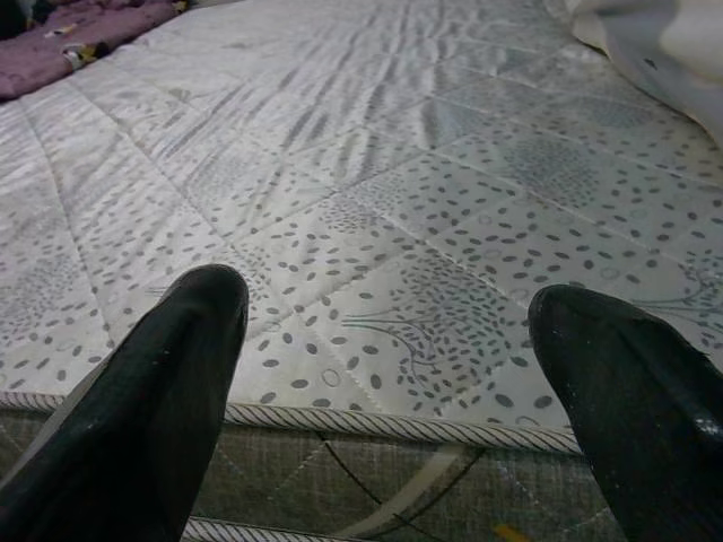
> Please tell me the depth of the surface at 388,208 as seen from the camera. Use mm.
348 millimetres
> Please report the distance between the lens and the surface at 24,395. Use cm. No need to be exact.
25 centimetres
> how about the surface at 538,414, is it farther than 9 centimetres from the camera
yes
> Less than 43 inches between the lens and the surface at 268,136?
yes
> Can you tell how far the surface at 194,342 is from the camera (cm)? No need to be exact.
7 centimetres
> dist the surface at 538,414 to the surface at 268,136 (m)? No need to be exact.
0.41 metres
